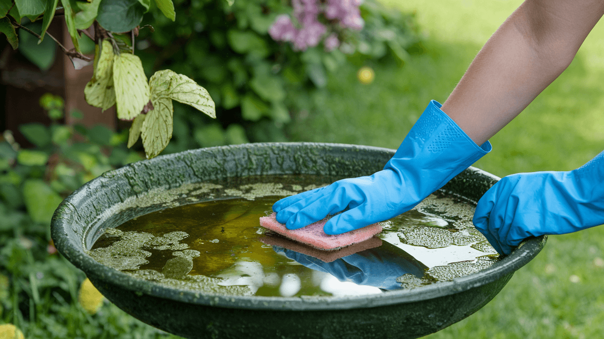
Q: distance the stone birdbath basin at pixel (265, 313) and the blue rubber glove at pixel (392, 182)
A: 27.7 cm
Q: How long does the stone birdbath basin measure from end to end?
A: 44.5 cm
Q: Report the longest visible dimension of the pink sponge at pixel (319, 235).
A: 13.4 cm
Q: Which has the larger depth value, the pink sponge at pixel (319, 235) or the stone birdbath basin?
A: The pink sponge
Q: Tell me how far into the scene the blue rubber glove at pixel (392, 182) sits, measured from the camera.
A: 96.6 cm
